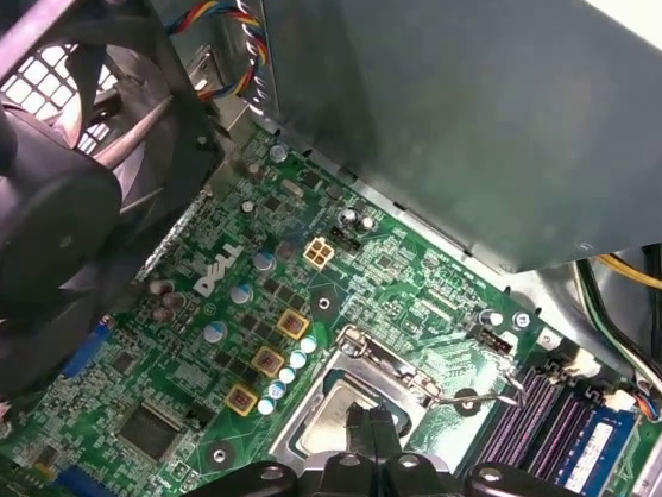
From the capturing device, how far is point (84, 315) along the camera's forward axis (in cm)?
14.7

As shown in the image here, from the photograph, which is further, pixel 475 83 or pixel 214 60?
pixel 214 60

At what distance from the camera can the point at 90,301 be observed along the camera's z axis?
0.148 meters

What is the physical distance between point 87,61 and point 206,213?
0.400 feet

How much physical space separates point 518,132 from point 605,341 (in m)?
0.146

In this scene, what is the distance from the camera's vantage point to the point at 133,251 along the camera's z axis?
0.503 feet

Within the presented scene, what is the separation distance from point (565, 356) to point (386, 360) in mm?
73

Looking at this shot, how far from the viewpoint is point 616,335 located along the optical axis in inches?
8.11

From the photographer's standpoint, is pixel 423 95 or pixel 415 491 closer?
pixel 415 491

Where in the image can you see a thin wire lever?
[475,398]

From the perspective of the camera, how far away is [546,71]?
0.093m

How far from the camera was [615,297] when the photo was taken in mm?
223

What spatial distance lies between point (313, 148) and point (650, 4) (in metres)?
0.162

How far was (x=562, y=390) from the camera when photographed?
20.3 centimetres

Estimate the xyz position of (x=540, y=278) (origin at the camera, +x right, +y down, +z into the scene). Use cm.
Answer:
(10.0, 1.5, 22.2)

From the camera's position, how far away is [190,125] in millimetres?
134

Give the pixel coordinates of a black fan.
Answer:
(35, 187)

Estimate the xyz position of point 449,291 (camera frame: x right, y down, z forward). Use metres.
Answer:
(0.053, 0.019, 0.210)
